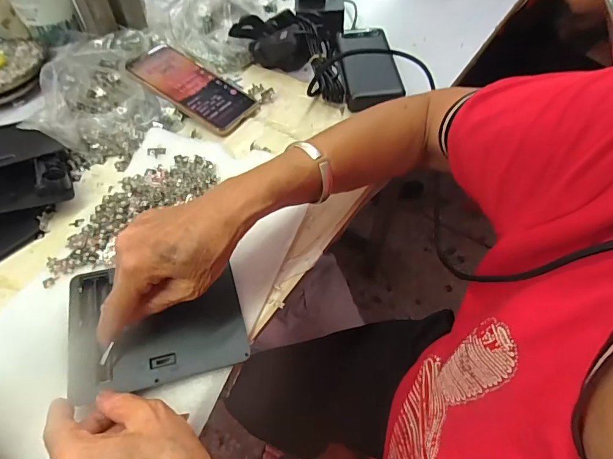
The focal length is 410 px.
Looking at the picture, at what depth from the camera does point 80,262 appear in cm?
37.8

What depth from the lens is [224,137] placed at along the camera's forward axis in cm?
48.4

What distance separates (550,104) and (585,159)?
5.0 centimetres

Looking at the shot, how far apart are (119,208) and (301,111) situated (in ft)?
0.828

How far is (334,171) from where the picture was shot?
342 millimetres

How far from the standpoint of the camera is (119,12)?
545 mm

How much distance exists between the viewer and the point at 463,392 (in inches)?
12.91

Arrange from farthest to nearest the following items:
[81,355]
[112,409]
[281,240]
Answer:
[281,240], [81,355], [112,409]

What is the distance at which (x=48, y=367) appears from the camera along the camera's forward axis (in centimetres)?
31.0

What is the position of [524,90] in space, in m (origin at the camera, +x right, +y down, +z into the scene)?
(0.161, -0.102, 0.299)

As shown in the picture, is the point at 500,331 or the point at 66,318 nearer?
the point at 500,331

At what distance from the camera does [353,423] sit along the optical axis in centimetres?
56.3

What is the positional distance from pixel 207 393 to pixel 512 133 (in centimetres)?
29.6

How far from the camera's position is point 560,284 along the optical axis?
0.254 m

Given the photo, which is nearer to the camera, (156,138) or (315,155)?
(315,155)

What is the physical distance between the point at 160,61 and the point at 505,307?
48.1 centimetres

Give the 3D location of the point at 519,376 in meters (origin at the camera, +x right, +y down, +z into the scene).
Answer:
(0.139, 0.097, 0.266)

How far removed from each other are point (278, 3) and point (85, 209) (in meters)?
0.480

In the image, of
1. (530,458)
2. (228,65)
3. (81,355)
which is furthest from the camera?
(228,65)

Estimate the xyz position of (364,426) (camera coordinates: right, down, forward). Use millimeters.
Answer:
(79, 269, 555)

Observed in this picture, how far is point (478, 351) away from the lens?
0.310 meters

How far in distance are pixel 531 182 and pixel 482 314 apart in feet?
0.424

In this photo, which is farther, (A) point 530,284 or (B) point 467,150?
(B) point 467,150
